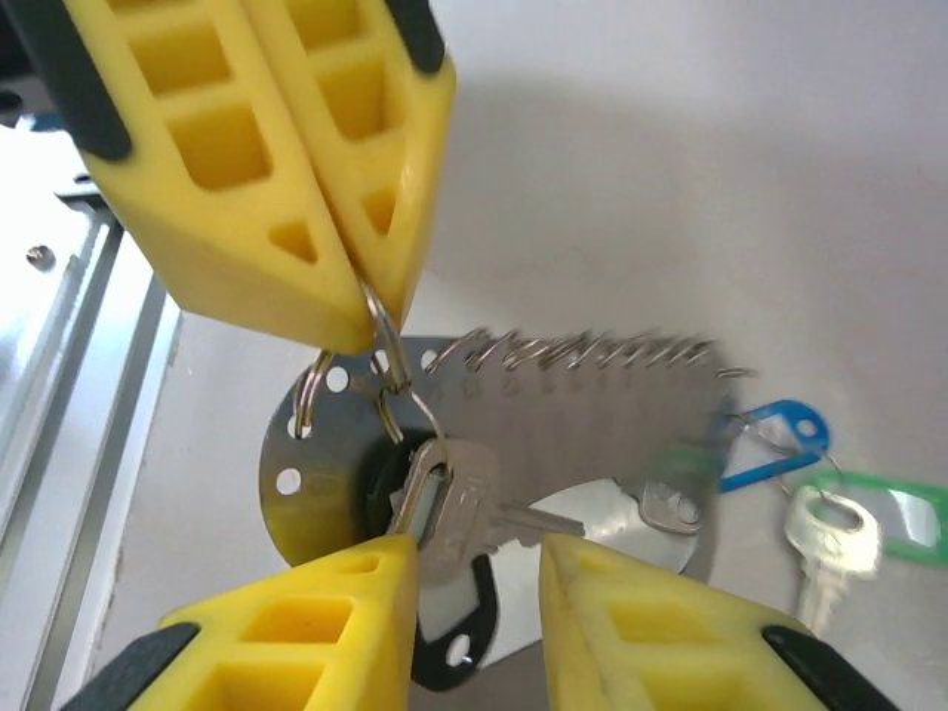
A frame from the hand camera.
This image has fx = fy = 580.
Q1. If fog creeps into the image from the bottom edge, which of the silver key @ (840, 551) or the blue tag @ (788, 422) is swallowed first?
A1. the silver key

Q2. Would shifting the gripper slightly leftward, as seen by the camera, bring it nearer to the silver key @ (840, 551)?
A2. no

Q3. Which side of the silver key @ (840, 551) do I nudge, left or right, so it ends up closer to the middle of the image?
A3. right

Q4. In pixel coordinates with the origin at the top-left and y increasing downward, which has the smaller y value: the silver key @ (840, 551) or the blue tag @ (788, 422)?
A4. the blue tag

